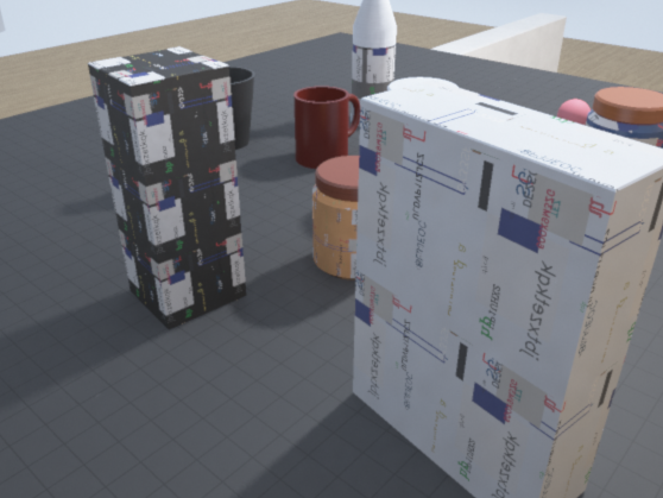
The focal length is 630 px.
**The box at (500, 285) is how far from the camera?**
~30.9cm

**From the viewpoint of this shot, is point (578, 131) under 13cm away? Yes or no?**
no

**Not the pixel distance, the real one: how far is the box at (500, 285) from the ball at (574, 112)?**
~65.8cm

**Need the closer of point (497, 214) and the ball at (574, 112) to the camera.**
point (497, 214)

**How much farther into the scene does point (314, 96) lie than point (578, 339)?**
~52.7cm

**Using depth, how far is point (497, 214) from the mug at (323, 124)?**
~49.4cm

